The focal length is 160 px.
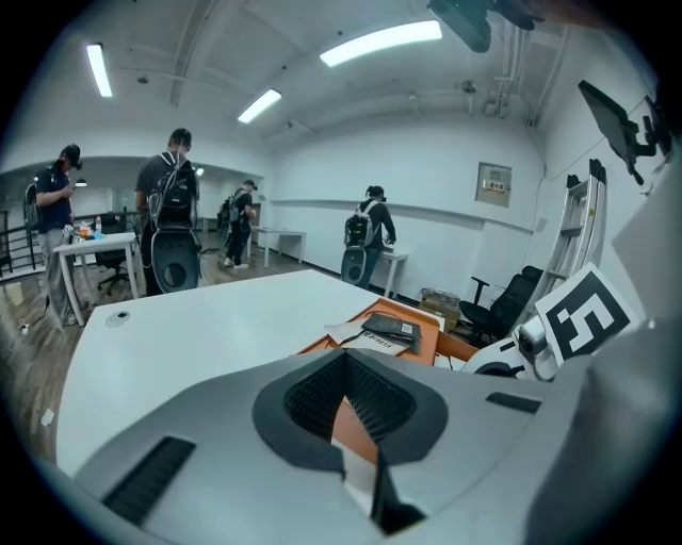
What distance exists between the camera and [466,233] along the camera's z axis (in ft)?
6.11

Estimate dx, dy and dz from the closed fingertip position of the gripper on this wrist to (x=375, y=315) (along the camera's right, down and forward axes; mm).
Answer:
(48, 23, 161)

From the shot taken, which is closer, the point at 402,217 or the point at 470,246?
the point at 470,246

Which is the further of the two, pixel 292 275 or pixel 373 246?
pixel 373 246

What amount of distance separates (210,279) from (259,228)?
1.50m

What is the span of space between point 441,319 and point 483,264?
6.737ft

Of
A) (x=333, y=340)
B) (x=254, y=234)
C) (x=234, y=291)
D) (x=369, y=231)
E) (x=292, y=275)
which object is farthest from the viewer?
(x=254, y=234)

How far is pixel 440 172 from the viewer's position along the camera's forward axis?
184.4 cm

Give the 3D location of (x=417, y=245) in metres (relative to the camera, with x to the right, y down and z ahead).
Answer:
(1.105, -0.393, 2.277)

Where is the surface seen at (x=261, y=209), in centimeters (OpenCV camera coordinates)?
(-237.9, -182.3, 424.2)

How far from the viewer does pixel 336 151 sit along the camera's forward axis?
8.810 feet

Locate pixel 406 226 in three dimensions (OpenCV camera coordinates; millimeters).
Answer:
(963, -693, 2319)

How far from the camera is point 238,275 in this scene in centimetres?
239.0

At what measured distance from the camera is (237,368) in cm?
19.7

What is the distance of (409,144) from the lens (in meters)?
1.98

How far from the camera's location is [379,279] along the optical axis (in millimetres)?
2712

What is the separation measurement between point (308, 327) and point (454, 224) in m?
2.40

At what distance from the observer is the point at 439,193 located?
191.4 cm

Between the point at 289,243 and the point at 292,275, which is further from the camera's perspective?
the point at 289,243

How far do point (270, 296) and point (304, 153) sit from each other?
12.803 feet

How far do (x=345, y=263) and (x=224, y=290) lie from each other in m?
1.54

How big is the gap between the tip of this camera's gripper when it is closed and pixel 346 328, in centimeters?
11.8

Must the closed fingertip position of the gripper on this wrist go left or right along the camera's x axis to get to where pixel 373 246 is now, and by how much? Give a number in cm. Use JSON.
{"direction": "right", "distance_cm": 35.2}

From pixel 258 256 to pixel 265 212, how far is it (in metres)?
1.42

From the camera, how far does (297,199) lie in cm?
342.3

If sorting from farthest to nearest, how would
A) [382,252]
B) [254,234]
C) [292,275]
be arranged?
1. [254,234]
2. [382,252]
3. [292,275]

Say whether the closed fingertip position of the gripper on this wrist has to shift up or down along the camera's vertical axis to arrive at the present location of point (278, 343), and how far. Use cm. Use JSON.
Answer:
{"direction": "down", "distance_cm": 8.0}
